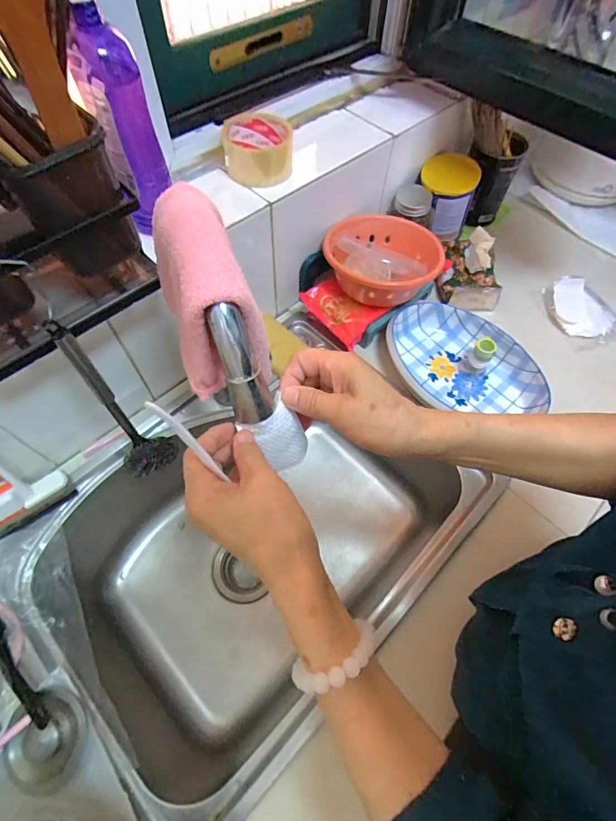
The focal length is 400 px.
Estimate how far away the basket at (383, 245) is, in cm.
62.3
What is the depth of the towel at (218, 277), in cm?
31.3
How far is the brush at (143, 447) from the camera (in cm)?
46.2
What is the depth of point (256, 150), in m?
0.510
